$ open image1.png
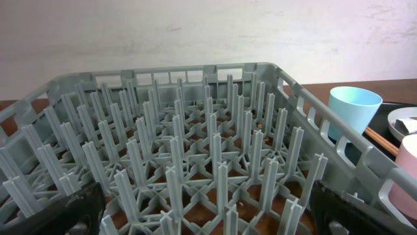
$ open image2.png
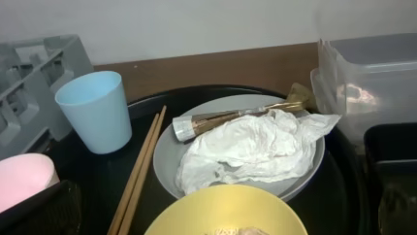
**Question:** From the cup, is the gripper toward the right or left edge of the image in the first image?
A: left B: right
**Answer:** A

